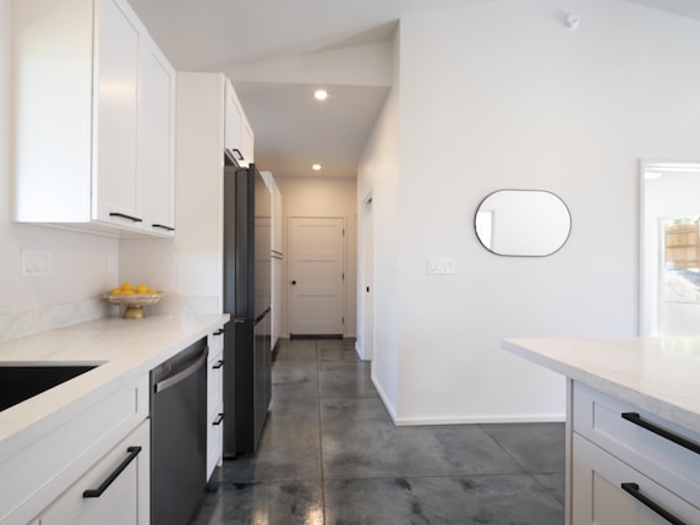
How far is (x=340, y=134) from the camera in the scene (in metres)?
3.94

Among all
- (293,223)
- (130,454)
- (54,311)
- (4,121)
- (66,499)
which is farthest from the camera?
(293,223)

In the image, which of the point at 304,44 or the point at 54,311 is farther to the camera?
the point at 304,44

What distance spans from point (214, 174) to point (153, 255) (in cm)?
57

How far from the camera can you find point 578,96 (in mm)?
2776

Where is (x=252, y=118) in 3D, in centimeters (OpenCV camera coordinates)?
(-96, -142, 353)

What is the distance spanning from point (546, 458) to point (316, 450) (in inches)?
53.7

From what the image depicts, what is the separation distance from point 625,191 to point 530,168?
76 cm

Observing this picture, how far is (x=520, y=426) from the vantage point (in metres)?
2.63

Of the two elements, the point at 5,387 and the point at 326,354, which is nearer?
the point at 5,387

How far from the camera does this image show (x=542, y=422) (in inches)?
106

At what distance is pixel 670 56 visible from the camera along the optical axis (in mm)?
2861

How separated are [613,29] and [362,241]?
297 centimetres

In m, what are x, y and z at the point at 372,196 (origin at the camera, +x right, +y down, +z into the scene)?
(0.23, -0.68, 3.74)

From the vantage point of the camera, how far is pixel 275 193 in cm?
474

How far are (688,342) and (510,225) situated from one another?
4.77 ft

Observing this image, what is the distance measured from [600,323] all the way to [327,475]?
2.25 metres

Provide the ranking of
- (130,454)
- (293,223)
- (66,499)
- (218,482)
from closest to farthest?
(66,499)
(130,454)
(218,482)
(293,223)

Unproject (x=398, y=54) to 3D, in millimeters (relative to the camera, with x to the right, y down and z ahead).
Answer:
(349, -1517, 2664)

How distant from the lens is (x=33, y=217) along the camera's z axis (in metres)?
1.31

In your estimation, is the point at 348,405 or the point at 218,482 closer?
the point at 218,482

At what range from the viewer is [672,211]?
4.89 m

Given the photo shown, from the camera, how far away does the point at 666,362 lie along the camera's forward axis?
1022mm
